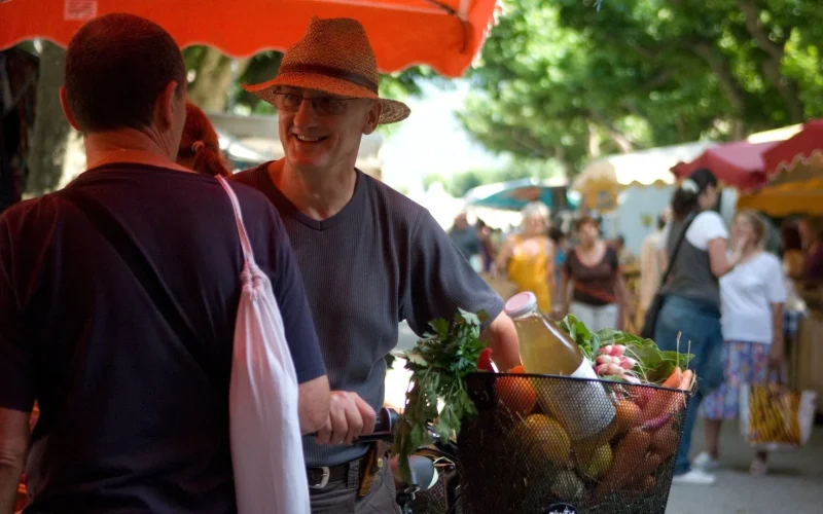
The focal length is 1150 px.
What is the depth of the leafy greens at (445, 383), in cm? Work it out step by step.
Endpoints: (434, 319), (413, 453)
Real span ≈ 30.2 cm
Span in the image = √((434 - 413)² + (453 - 319)²) = 136 px
Depth = focal length · real span / span in the image = 1150 · 30.2 / 136 = 255.4 cm
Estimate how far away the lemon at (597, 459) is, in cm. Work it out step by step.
Endpoints: (610, 444), (584, 476)
Real span ≈ 8.6 cm
Span in the image = √((610 - 584)² + (476 - 444)²) = 41 px
Depth = focal length · real span / span in the image = 1150 · 8.6 / 41 = 241.2 cm
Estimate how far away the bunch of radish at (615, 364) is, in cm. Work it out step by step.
Endpoints: (595, 364), (637, 364)
Real span ≈ 10.3 cm
Span in the image = 637 - 595 = 42 px
Depth = focal length · real span / span in the image = 1150 · 10.3 / 42 = 282.0 cm
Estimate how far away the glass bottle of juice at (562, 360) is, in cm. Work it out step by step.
Endpoints: (517, 294), (595, 435)
Real span ≈ 37.4 cm
Span in the image = √((595 - 517)² + (435 - 294)²) = 161 px
Depth = focal length · real span / span in the image = 1150 · 37.4 / 161 = 267.1 cm
